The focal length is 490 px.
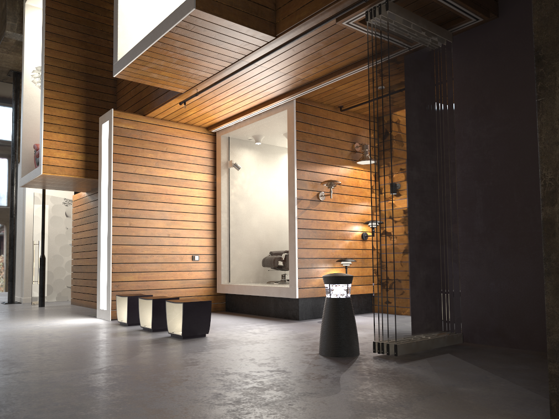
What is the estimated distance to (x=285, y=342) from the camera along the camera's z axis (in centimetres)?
481

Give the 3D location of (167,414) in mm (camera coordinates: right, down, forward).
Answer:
(-585, 1067, 2503)

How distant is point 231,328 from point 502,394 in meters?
3.70

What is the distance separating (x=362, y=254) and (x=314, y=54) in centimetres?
316

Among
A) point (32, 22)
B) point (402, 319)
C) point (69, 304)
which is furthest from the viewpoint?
point (69, 304)

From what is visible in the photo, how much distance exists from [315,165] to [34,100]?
18.5 feet

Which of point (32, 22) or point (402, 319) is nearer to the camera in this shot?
point (402, 319)

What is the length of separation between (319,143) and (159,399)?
4.85 metres

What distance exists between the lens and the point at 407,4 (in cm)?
444

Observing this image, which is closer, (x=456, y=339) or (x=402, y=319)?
(x=402, y=319)

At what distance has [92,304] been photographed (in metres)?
9.01

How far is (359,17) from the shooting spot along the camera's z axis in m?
4.52

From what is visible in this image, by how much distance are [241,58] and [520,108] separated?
9.57 ft

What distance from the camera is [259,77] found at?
6087 mm

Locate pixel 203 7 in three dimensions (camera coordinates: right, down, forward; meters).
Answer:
(-0.69, -1.83, 4.54)

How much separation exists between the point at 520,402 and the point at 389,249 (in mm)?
1650

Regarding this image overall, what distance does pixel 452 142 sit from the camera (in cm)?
467

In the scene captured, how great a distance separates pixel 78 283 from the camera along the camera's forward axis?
9715 mm

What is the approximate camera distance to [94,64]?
8.36 meters

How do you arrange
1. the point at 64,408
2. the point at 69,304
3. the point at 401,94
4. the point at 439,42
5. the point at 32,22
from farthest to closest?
the point at 69,304 → the point at 32,22 → the point at 439,42 → the point at 401,94 → the point at 64,408

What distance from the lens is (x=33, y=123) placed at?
29.6ft

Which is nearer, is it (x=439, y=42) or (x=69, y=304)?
(x=439, y=42)

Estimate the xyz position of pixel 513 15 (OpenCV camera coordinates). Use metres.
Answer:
(2.14, -1.77, 4.58)
